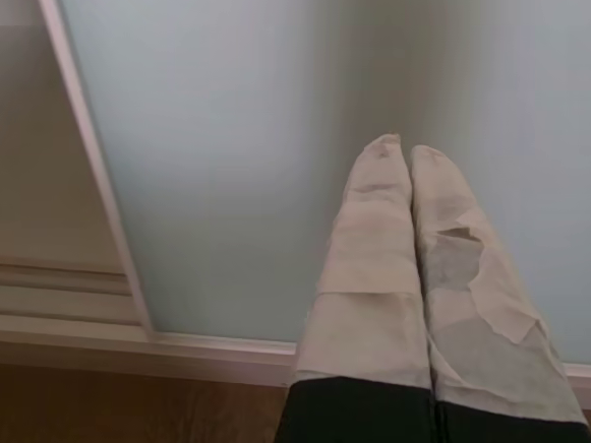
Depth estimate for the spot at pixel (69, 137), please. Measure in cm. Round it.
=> 105 cm
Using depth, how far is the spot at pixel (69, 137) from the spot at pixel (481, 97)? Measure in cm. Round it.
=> 75 cm
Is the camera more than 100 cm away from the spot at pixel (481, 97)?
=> no
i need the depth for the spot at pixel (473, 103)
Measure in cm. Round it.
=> 49 cm
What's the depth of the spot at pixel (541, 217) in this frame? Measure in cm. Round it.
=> 59 cm
